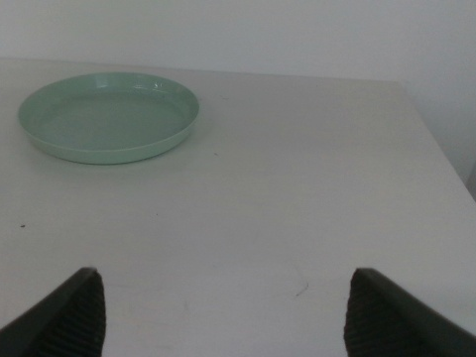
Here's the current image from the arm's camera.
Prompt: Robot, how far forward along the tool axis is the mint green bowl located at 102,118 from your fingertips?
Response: 37.6 cm.

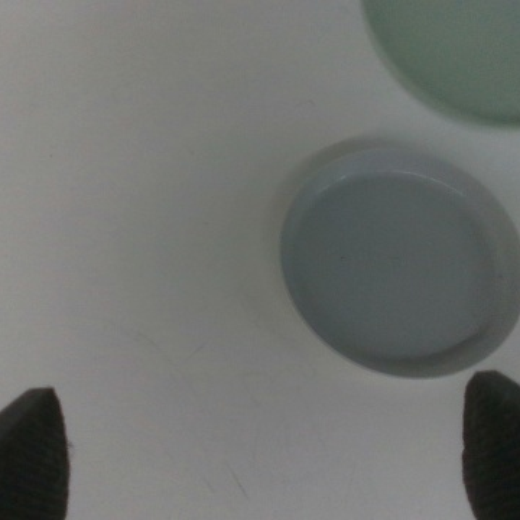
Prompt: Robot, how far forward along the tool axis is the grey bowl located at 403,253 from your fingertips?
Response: 38.4 cm.

